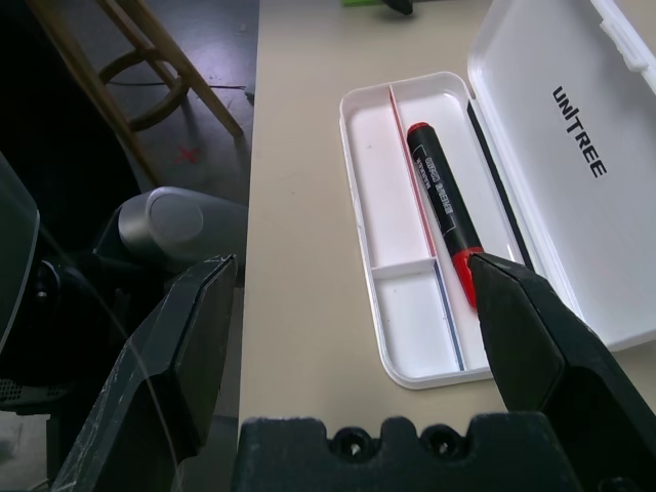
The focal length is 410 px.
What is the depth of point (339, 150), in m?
0.278
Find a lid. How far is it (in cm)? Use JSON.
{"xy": [564, 71], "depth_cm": 19.5}
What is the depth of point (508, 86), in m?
0.236
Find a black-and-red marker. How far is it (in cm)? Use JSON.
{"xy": [456, 226], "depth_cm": 22.2}
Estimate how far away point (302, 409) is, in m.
0.208
